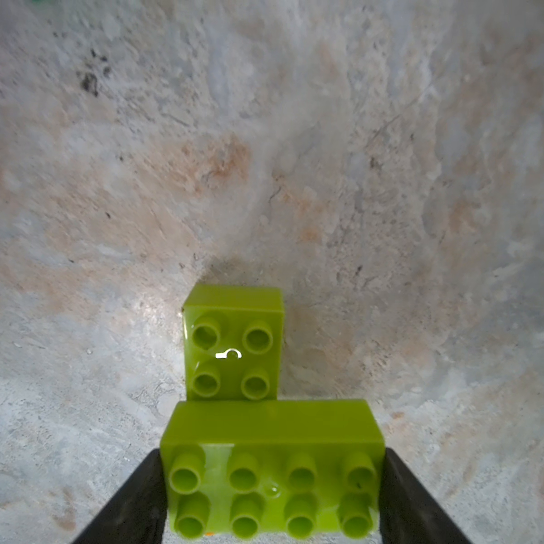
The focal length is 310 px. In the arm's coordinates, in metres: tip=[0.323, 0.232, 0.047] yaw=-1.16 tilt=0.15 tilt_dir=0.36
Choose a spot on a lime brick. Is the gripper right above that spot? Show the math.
Lime brick: at (270, 490)
Where the gripper would land: (269, 460)
Gap right in the image ~ 0.000 m
Gap up in the image ~ -0.002 m
Image right, in the arm's axes = (cos(yaw), sin(yaw)) = (cos(-1.16), sin(-1.16)) = (0.399, -0.917)
Image up, in the arm's axes = (-sin(yaw), cos(yaw)) = (0.917, 0.399)
Move = gap right * image right + gap up * image up = 0.000 * (0.399, -0.917) + (-0.002) * (0.917, 0.399) = (-0.002, -0.001) m
Target = tip + move = (0.323, 0.232) + (-0.002, -0.001) = (0.321, 0.231) m
Distance to move = sqrt((-0.002)**2 + (-0.001)**2) = 0.002 m
Lined up (within 0.02 m)? 0.002 < 0.02, so yes
